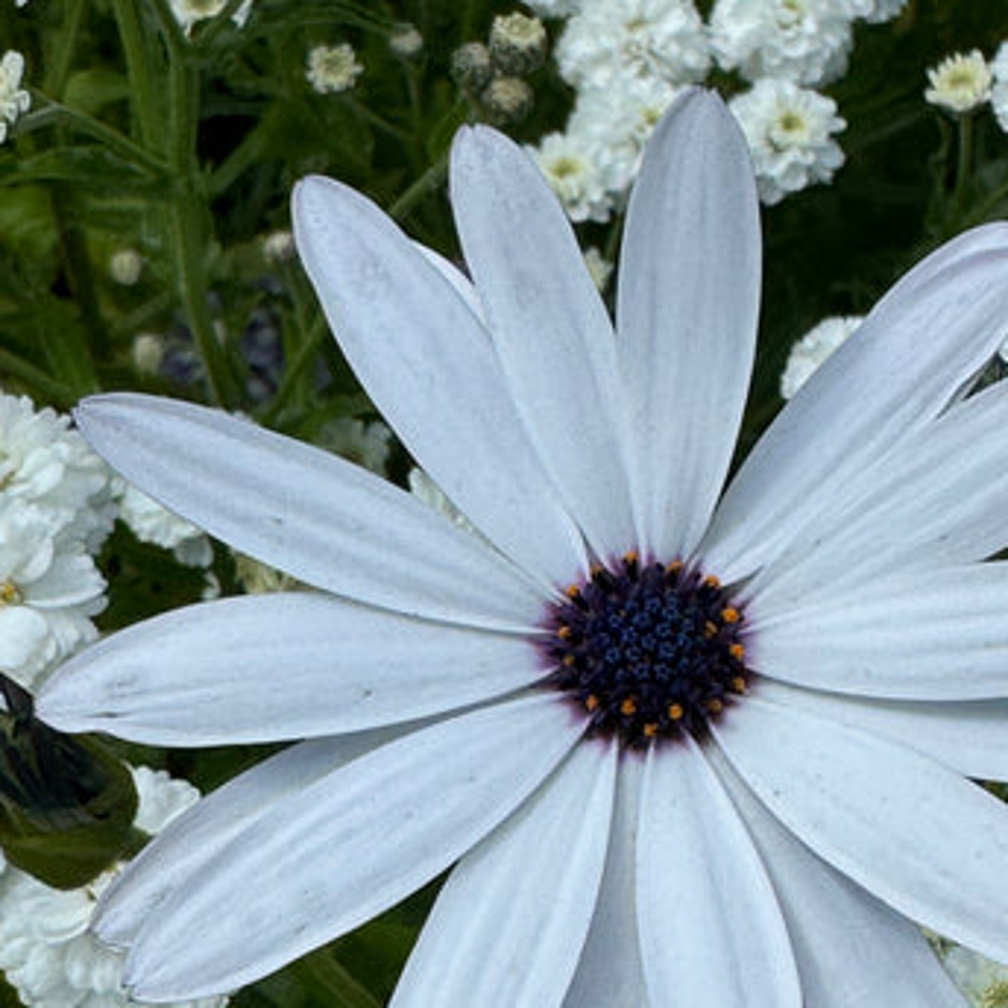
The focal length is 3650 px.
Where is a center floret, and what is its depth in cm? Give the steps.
Location: (646, 649)
Opposite edges: (546, 631), (742, 666)
Size in the image = √((742 − 546)² + (666 − 631)²) = 199 px
Physical size ≈ 1.3 cm
Distance = focal length × physical size / size in the image = 3650 × 1.3 / 199 = 23.8 cm
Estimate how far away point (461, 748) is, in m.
0.228
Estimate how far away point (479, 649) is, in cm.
23.3
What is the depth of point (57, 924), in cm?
25.7
